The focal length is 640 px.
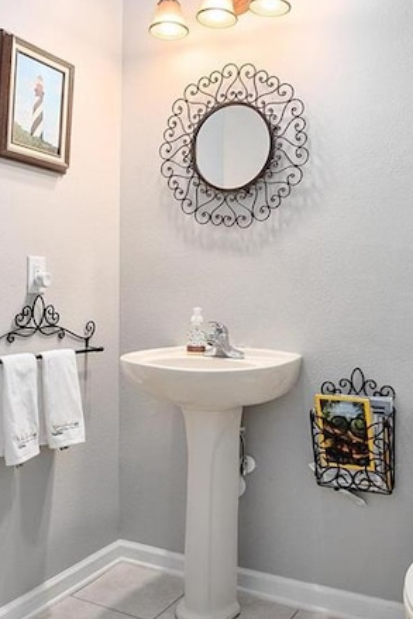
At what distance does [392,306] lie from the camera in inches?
79.2

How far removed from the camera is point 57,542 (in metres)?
2.28

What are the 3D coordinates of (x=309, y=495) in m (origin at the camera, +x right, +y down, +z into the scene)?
(0.35, 0.63, 2.18)

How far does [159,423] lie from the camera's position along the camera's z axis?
248cm

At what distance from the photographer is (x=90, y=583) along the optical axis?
2.39 meters

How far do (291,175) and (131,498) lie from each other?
1.39 m

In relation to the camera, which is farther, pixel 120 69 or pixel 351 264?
pixel 120 69

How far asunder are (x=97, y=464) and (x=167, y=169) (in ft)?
3.77

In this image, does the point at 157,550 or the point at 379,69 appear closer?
the point at 379,69

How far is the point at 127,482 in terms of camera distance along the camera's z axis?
256 cm

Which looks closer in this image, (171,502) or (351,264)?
(351,264)

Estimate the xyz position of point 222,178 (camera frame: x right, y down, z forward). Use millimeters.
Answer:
(59, -471, 2264)

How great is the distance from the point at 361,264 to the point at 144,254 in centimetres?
86

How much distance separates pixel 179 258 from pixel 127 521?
1.06 metres

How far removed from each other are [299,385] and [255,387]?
1.01ft

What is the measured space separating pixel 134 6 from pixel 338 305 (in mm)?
1426

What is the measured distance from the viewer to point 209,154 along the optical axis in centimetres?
229

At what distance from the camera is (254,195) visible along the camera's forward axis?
7.30 ft

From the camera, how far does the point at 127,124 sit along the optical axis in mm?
2497

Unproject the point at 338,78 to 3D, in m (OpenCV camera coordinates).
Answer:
(0.44, -0.77, 2.08)

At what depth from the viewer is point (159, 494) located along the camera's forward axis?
8.16 ft
